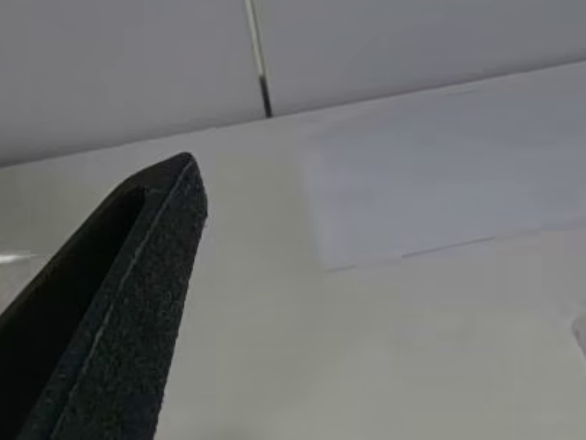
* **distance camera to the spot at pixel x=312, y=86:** 0.496 m
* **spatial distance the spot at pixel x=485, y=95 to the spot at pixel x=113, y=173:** 0.191 m
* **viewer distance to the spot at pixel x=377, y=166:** 0.460 m
